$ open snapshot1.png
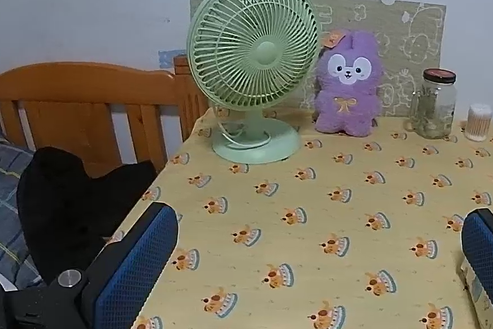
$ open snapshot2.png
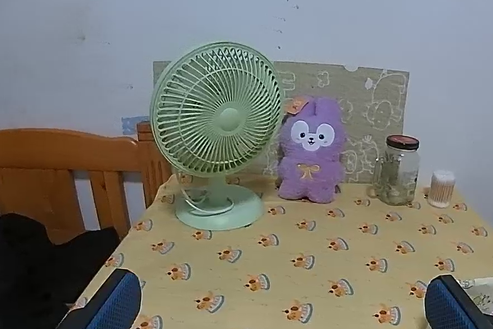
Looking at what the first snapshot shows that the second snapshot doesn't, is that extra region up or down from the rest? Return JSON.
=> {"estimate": "down"}
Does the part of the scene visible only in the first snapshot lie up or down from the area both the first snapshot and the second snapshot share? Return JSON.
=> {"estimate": "down"}
